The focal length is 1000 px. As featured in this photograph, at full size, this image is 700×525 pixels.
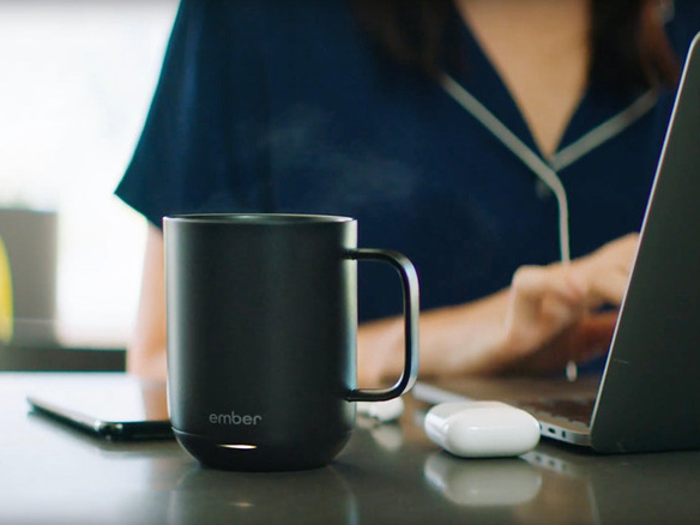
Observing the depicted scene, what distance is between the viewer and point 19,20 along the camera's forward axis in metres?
4.19

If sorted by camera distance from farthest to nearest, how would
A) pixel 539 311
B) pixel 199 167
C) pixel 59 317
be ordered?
pixel 59 317 > pixel 199 167 > pixel 539 311

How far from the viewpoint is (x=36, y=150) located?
419cm

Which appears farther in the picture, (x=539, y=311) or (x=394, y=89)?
(x=394, y=89)

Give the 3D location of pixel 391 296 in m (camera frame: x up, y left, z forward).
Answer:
(-0.05, -0.06, 1.42)

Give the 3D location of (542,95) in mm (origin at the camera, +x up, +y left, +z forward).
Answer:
(248, -285, 1493)

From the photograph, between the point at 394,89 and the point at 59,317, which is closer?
the point at 394,89

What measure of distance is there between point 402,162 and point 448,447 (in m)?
0.86

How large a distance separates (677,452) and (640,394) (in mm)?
56

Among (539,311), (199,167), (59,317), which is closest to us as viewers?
(539,311)

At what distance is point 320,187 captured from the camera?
55.2 inches

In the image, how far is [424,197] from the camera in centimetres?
142

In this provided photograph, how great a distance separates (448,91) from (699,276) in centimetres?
89

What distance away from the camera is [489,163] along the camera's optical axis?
4.69 feet

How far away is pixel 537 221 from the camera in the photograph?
4.68 ft

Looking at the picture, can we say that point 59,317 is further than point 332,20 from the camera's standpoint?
Yes

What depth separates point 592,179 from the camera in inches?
57.2

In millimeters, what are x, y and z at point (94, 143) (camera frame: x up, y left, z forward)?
(510, 1094, 4261)

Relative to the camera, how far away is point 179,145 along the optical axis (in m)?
1.33

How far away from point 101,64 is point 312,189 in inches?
120

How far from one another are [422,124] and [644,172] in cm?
34

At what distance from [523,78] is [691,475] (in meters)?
1.02

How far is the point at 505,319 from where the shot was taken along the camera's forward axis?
4.16 feet
